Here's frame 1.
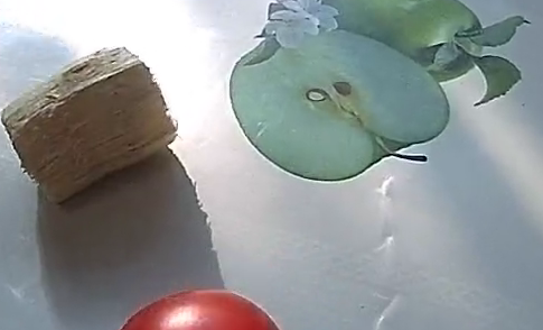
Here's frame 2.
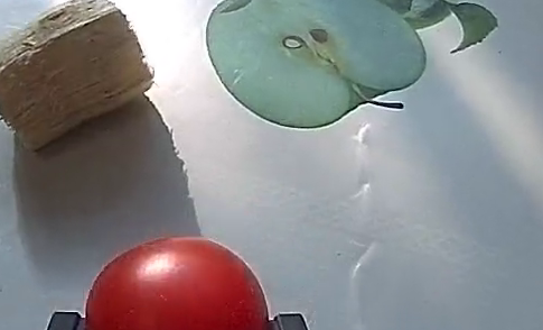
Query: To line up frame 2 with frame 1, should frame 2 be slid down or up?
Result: down
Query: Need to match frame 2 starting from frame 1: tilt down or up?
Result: down
